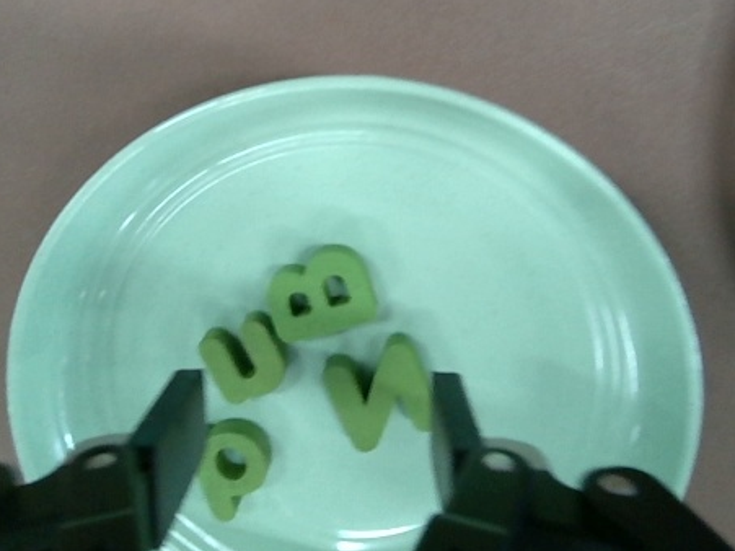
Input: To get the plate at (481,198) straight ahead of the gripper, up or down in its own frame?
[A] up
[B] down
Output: A
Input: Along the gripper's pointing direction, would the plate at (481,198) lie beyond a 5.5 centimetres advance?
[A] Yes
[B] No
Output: B
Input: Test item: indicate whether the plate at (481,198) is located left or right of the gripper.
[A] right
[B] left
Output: A
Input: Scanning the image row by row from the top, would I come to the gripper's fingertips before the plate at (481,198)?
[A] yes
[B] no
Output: B
